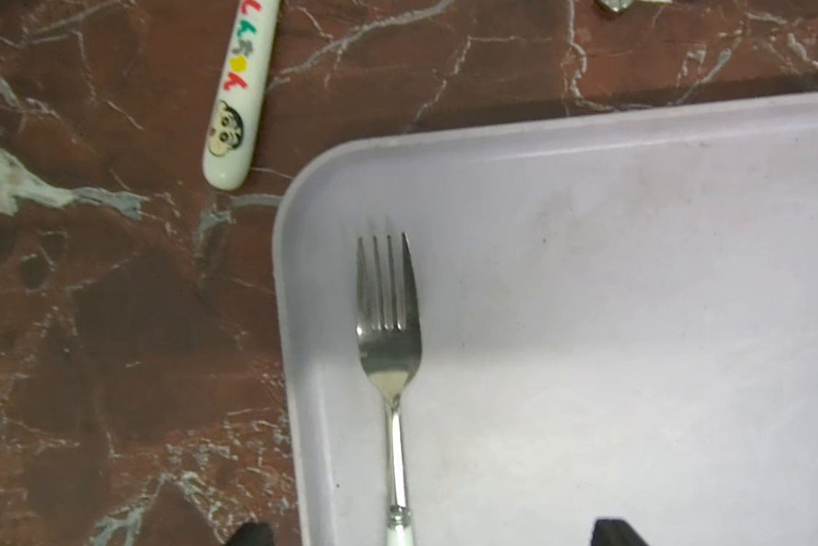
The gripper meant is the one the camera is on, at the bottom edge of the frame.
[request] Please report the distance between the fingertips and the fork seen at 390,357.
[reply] Around 0.090 meters to the fork seen at 390,357.
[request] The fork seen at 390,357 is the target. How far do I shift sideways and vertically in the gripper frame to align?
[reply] The alignment correction needed for the fork seen at 390,357 in the gripper's frame is 0.015 meters left and 0.024 meters down.
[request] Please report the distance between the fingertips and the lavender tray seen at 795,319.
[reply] Around 0.162 meters to the lavender tray seen at 795,319.
